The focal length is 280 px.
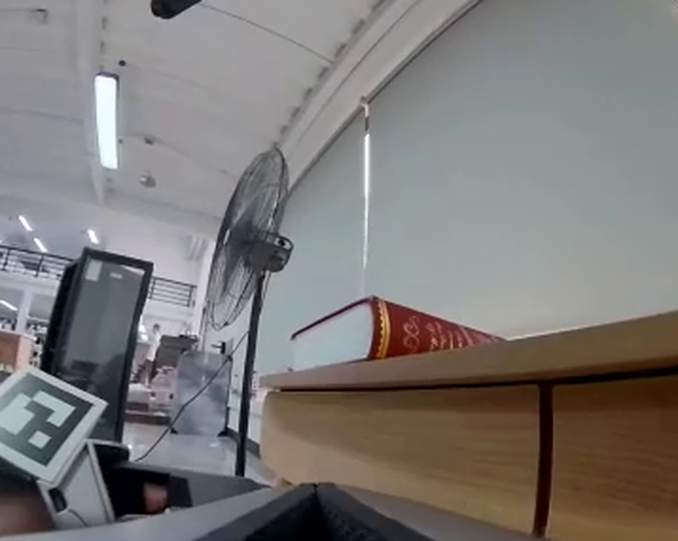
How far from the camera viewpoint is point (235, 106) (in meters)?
2.538

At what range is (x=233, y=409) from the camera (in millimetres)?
2282

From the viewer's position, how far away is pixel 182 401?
217.6 cm

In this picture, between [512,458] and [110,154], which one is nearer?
[512,458]

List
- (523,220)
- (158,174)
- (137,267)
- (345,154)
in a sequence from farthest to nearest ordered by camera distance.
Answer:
(158,174), (345,154), (137,267), (523,220)

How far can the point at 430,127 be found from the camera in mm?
1445

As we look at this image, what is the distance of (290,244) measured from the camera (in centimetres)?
121.3

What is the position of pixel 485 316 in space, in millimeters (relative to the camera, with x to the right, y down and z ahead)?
(487, 136, 892)

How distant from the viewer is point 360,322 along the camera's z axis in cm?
21.2

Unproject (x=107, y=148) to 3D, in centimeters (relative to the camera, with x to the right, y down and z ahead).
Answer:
(-221.9, -133.5, 234.6)

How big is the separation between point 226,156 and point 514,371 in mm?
3514

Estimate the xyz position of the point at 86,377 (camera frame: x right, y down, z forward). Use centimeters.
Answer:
(-117.8, 43.3, 98.1)

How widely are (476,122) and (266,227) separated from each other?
39.82 inches

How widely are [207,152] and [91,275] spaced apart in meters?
2.269

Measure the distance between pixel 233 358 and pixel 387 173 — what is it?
84.96 inches

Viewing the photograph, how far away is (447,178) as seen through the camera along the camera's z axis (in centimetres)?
123.7

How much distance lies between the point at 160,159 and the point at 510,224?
11.647 ft

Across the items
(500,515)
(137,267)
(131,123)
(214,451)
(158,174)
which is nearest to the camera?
(500,515)

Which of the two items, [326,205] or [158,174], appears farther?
[158,174]

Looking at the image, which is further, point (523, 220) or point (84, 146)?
point (84, 146)

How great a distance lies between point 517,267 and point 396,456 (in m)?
0.872

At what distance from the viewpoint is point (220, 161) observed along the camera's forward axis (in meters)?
3.150

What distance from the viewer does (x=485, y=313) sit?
2.942 feet
